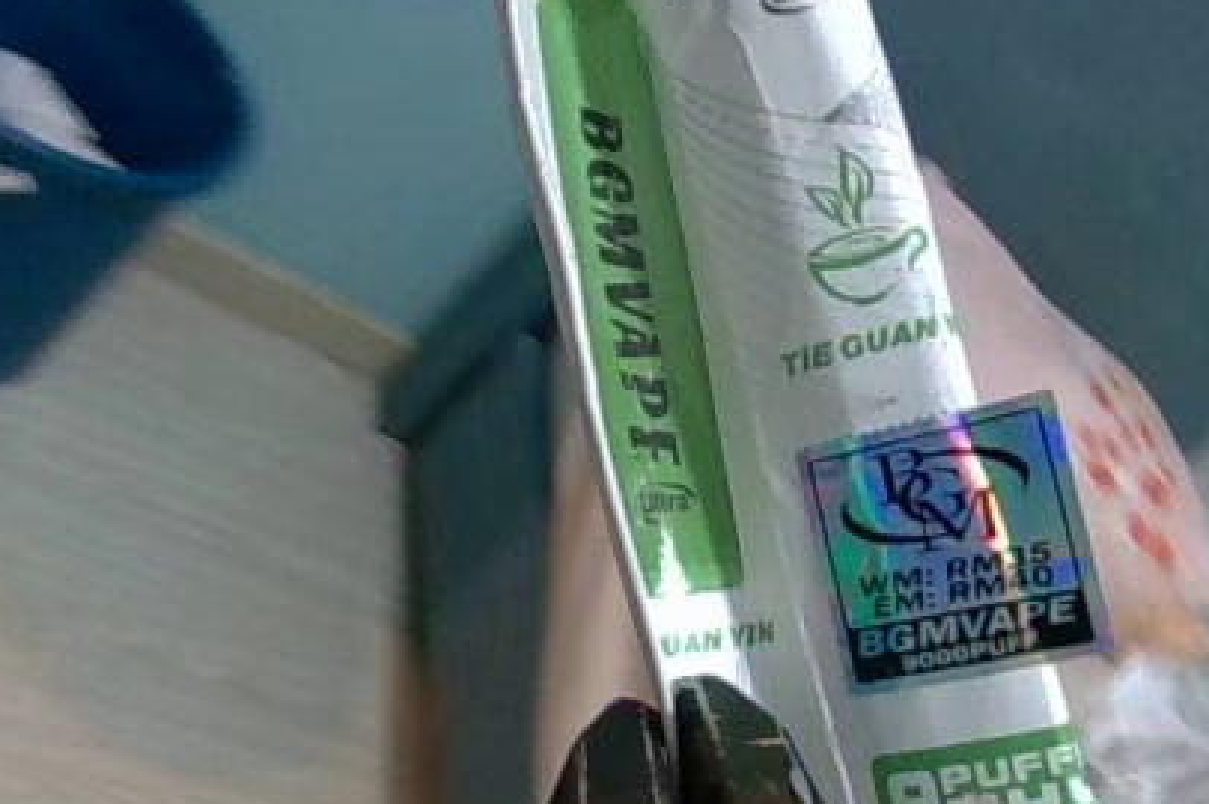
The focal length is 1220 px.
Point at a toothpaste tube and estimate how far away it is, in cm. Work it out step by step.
Location: (853, 540)
Edges: (591, 415), (957, 318)
Span in pixels = √((957 - 591)² + (415 - 318)²) = 379 px
True span ≈ 3.9 cm
Distance = focal length · true span / span in pixels = 1220 · 3.9 / 379 = 12.6 cm
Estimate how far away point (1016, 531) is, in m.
0.116
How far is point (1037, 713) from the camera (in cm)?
11.4
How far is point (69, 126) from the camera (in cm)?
94.5
